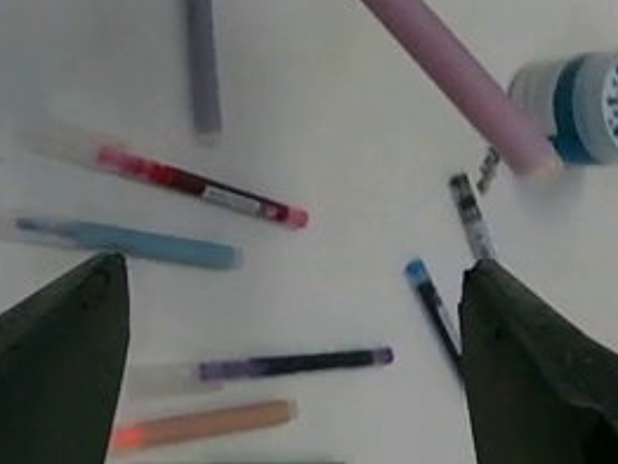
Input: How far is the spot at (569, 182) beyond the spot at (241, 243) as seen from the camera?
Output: 11.9 centimetres
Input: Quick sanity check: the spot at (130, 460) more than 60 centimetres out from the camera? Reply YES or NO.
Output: NO
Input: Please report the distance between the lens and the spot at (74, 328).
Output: 12.2 centimetres
